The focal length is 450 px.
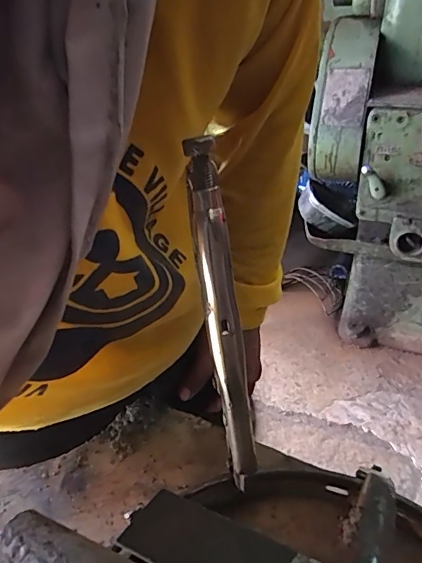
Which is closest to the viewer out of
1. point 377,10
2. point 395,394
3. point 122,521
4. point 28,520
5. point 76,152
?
point 76,152

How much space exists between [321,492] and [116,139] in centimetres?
20.9

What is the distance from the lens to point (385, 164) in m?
1.109

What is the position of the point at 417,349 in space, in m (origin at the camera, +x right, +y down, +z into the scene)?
(0.671, 0.221, 1.459)

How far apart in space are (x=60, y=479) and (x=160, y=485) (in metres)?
0.061

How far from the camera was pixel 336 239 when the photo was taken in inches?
55.09

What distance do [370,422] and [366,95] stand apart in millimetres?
868

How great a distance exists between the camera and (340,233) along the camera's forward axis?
1.419m

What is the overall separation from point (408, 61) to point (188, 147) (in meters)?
1.131

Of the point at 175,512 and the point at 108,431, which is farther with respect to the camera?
the point at 108,431

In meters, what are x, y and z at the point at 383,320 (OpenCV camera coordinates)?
(0.572, 0.130, 1.487)

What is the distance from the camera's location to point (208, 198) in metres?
0.190

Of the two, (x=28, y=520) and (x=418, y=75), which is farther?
(x=418, y=75)

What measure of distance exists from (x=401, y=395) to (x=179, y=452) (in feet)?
4.022

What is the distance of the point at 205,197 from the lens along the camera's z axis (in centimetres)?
19.0

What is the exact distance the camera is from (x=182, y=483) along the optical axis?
0.871ft

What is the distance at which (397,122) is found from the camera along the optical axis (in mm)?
1067

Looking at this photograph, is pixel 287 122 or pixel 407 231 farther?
pixel 407 231

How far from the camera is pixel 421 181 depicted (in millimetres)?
1107

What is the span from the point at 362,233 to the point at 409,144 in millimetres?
355

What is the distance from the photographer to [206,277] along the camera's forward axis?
20.1 centimetres

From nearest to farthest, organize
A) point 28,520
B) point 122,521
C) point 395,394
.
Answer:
1. point 28,520
2. point 122,521
3. point 395,394

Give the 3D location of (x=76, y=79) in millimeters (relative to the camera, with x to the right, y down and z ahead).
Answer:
(-45, -68, 150)
